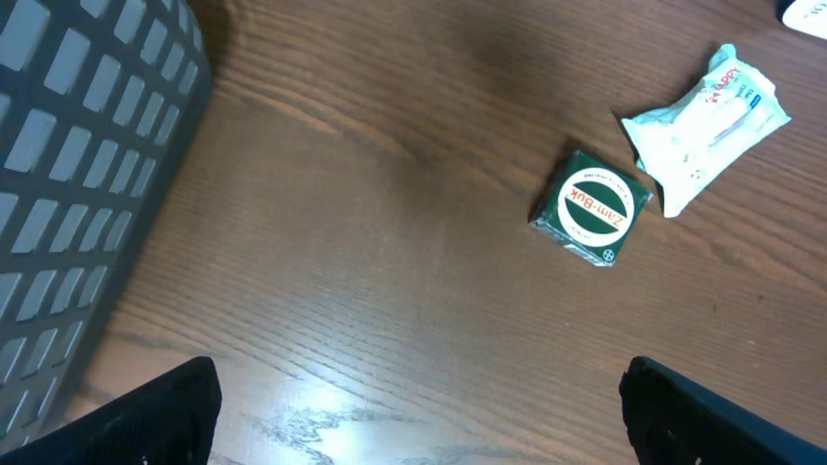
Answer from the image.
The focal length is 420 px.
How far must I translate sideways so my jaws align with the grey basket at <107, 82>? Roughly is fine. 0.15 meters left
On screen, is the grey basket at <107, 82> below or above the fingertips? above
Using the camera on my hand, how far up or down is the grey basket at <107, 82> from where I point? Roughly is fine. 0.05 meters up
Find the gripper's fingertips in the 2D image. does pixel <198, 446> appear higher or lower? lower
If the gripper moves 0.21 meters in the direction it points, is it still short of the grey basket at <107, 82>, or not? no
